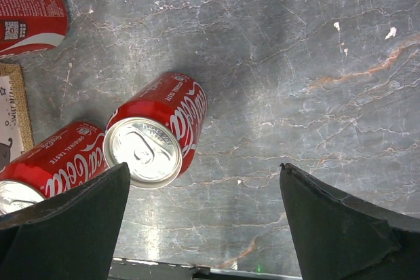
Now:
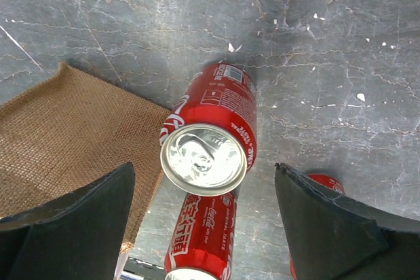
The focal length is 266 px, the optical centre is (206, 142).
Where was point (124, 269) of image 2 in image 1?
hidden
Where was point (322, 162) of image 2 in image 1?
[167, 61]
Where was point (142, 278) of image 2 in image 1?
hidden
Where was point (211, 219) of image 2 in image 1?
[51, 142]
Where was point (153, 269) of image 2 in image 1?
hidden
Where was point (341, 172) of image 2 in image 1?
[192, 67]
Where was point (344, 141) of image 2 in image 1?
[174, 27]
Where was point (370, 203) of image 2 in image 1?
[242, 97]
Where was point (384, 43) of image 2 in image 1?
out of view
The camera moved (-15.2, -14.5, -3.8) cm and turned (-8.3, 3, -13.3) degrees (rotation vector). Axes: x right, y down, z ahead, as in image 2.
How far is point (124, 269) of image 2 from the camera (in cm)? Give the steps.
In image 1: hidden, so can't triangulate
Depth by eye ≈ 46.2 cm
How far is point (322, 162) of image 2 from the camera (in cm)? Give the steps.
In image 1: (167, 61)
Lens distortion: small
Corrected for the turn = (167, 61) rotated by (8.3, -3, 13.3) degrees = (176, 7)
Shift in y = 7 - 162 = -155 px
Pixels from centre = 7 - 142 = -135 px
Depth = (focal length · move down - pixels from centre · move ahead) / shift = (266 · (-14.5) - (-135) · (-3.8)) / (-155) = (-3857 - 513) / (-155) = -4370 / (-155) = 28.2 cm
